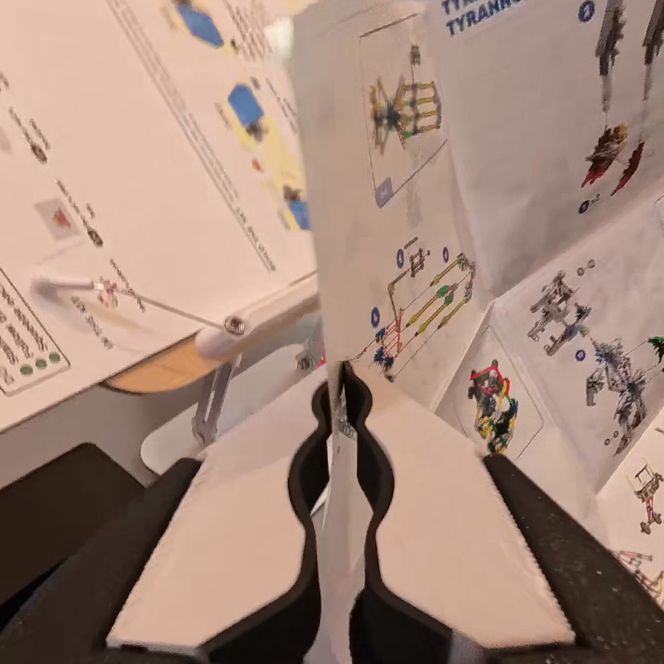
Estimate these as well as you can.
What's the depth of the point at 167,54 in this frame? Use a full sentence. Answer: The camera's distance to the point at 167,54 comes out to 33 cm.
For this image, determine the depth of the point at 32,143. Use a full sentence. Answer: In this image, the depth of the point at 32,143 is roughly 26 cm.
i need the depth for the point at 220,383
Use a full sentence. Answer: Along the camera's viewing axis, the point at 220,383 is 35 cm out.
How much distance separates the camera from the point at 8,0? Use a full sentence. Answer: The estimated depth of the point at 8,0 from the camera is 28 cm.
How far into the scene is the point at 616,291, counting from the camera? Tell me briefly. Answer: The depth of the point at 616,291 is 26 cm.
